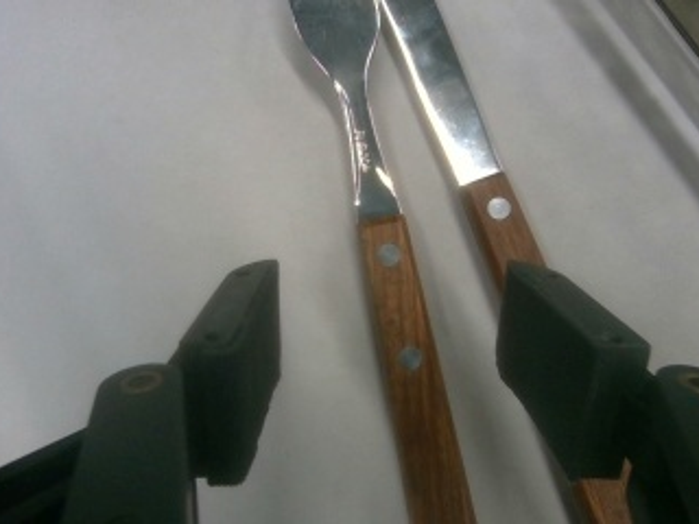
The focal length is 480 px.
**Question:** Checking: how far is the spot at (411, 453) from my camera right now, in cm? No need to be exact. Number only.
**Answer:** 12

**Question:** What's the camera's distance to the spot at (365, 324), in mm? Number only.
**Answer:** 132

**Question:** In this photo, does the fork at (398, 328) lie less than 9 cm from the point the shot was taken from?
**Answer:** no

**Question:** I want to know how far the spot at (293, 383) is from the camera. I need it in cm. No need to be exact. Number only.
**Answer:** 13

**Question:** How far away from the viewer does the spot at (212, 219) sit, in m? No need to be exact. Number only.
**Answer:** 0.14

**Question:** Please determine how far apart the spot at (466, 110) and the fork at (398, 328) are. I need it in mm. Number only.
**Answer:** 65

